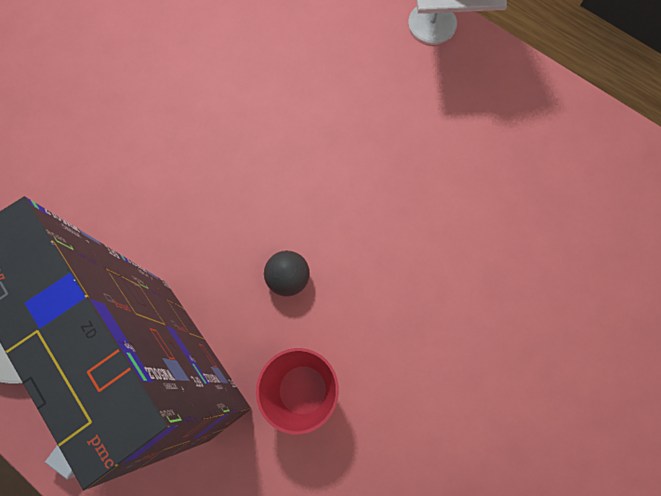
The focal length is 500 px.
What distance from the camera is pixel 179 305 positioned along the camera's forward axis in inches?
23.60

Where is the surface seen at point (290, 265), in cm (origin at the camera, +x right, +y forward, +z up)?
(-4.5, 57.0, -2.0)

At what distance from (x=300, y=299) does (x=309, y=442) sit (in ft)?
0.539

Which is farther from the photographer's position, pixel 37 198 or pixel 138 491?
pixel 37 198

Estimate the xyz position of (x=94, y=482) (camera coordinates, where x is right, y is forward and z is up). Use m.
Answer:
(-0.138, 0.296, -0.137)

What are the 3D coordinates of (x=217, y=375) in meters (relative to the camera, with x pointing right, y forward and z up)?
(-0.119, 0.528, -0.134)

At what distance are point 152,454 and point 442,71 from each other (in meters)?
0.591

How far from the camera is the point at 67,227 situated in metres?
0.389

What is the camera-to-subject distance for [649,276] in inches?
24.04

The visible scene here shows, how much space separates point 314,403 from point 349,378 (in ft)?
0.160

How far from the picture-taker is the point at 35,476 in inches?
22.27

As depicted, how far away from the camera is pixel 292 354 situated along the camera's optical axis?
0.530 meters

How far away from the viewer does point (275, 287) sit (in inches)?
22.61

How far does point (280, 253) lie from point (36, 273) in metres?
0.286

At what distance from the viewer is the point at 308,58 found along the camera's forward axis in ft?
2.316

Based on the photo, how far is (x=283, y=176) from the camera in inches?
25.90

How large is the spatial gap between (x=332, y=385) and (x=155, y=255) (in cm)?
27.9

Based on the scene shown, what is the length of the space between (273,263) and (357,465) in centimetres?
24.5

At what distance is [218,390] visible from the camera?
0.489 metres
